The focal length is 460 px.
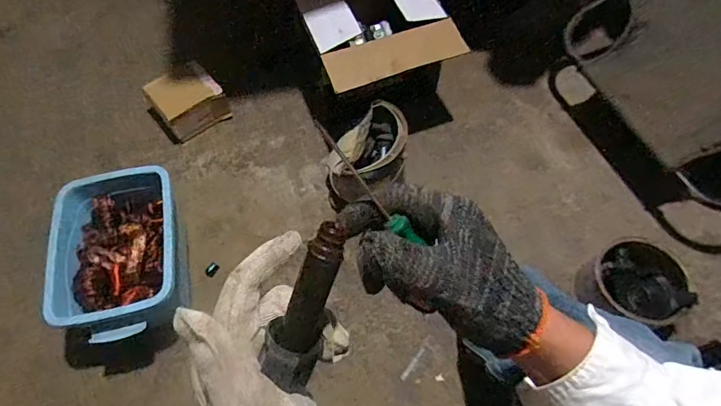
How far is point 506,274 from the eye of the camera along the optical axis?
0.875 feet

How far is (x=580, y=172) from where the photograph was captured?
37.50 inches

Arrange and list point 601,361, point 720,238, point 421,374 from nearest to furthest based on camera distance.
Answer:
point 601,361
point 421,374
point 720,238

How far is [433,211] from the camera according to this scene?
10.80 inches

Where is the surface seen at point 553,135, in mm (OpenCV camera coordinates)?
(414, -146, 985)

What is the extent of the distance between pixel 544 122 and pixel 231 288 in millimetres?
891

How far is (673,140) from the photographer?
0.817 m

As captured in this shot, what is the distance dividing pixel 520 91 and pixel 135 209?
843 millimetres

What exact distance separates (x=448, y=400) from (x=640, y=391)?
0.539 meters

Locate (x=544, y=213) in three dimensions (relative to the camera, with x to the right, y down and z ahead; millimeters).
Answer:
(364, 21, 911)

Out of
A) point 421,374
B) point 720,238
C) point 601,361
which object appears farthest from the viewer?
point 720,238

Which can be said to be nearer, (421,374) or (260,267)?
(260,267)

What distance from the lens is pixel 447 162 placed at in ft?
3.203

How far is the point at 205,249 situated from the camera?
2.958 feet

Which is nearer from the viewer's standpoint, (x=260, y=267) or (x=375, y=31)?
(x=260, y=267)

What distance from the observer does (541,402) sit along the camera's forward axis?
0.982 ft

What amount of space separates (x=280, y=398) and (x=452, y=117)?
845 millimetres

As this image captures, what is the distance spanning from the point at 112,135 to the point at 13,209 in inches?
9.95

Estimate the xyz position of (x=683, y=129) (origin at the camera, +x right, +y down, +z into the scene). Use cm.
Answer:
(57.0, -13.1, 81.3)

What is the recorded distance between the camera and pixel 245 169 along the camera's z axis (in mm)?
985

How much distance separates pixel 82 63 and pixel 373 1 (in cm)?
77.6

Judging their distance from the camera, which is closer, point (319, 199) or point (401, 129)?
point (401, 129)

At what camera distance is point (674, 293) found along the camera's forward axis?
74.7 centimetres
